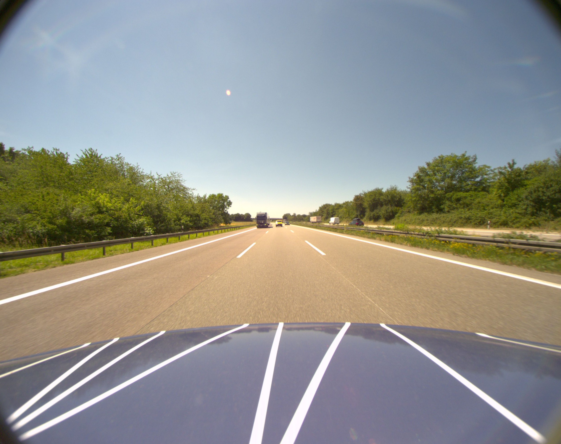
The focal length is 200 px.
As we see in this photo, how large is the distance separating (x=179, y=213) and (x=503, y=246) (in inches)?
1258

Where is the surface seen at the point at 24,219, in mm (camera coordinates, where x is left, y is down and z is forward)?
(14735, -269, 11313)

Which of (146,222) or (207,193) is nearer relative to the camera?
(146,222)

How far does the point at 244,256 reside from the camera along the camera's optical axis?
30.9 feet

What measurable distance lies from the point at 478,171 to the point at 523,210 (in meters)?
19.3

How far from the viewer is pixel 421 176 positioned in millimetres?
43116

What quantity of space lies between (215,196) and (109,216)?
44.5m

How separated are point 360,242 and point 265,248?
6.43m

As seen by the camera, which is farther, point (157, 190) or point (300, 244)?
point (157, 190)

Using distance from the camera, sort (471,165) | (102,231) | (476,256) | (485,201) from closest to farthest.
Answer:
1. (476,256)
2. (102,231)
3. (485,201)
4. (471,165)

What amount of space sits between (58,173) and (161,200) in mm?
9086

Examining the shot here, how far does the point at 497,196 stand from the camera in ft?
94.8

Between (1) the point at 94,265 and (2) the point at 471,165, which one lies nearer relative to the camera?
(1) the point at 94,265

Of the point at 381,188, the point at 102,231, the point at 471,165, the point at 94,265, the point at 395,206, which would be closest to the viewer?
the point at 94,265

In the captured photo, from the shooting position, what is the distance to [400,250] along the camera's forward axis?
9905 mm

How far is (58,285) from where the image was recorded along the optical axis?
5.70 m

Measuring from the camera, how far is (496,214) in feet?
91.0

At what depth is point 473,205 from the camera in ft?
108

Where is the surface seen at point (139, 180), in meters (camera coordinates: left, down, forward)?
(21.29, -6.57, 29.48)

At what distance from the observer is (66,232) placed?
13.3 m

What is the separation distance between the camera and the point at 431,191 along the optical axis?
4059cm

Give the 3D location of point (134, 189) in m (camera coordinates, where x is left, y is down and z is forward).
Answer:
(16.30, -3.83, 21.77)

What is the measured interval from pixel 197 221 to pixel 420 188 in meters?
46.8
